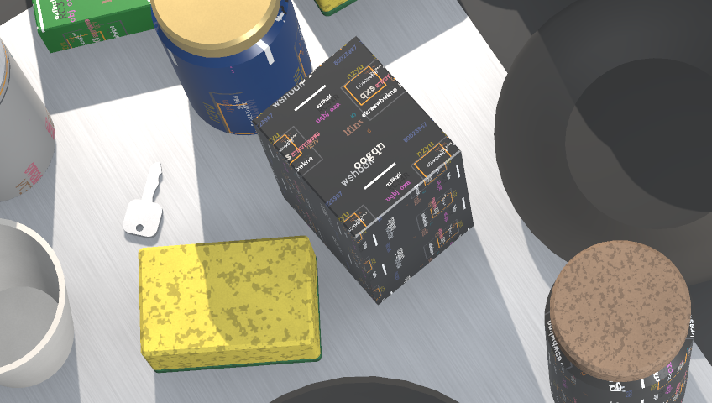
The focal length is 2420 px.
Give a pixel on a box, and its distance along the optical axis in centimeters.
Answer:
(367, 170), 112.3 centimeters

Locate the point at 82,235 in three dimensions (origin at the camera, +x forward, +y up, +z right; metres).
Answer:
(1.256, -0.018, -0.142)

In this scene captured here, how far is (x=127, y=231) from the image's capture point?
4.105 feet

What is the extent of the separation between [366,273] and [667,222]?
0.532ft

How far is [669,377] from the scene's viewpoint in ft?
3.56

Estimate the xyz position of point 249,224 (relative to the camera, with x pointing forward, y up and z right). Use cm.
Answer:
(125.0, -1.2, -5.5)

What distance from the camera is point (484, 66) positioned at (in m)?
1.26

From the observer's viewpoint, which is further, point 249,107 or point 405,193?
point 249,107

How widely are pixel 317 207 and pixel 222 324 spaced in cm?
8.4

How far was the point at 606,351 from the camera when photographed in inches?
41.93

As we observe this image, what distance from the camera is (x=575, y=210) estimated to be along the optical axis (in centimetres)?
122.6

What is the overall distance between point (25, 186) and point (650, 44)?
33.2 cm

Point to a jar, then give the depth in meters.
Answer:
(619, 327), 1.068 meters

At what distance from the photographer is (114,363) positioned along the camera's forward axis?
1.23 metres

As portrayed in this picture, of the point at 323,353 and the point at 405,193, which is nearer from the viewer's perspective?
the point at 405,193

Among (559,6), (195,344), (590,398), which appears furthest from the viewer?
(559,6)

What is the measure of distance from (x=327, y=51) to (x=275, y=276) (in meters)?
0.14

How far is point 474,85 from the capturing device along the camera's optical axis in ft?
4.13

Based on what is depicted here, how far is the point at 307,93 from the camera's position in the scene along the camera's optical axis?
1137 mm
